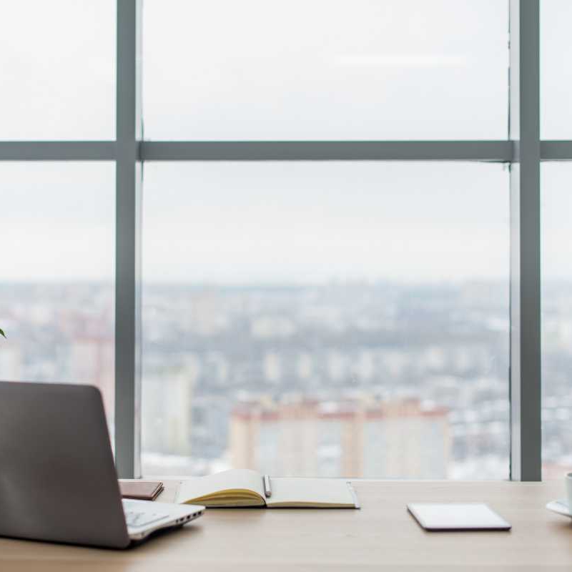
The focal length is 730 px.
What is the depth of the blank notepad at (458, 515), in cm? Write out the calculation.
Opposite edges: (412, 517), (502, 517)
Actual span ≈ 17.2 cm
Apparent span = 502 - 412 = 90 px
Distance = focal length × actual span / apparent span = 730 × 17.2 / 90 = 139.5 cm
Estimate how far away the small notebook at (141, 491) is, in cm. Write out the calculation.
Opposite edges: (119, 486), (163, 489)
Actual span ≈ 9.6 cm
Apparent span = √((163 - 119)² + (489 - 486)²) = 44 px
Distance = focal length × actual span / apparent span = 730 × 9.6 / 44 = 159.3 cm
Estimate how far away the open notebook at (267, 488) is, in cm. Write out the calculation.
Opposite edges: (178, 488), (354, 490)
Actual span ≈ 36.8 cm
Apparent span = √((354 - 178)² + (490 - 488)²) = 176 px
Distance = focal length × actual span / apparent span = 730 × 36.8 / 176 = 152.6 cm
